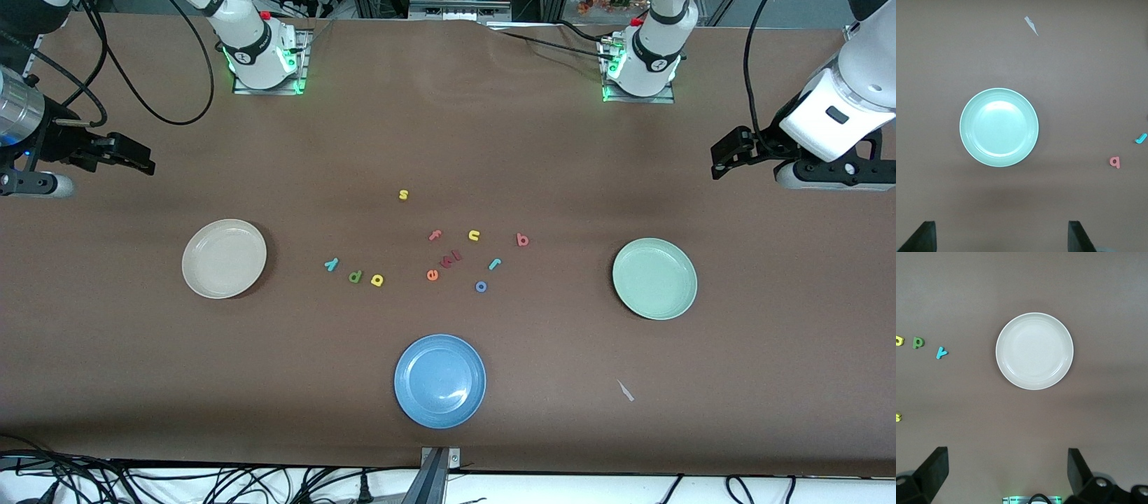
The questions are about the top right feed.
More than 10 cm wide: is that true of the green plate located at (999, 127)? Yes or no?
Yes.
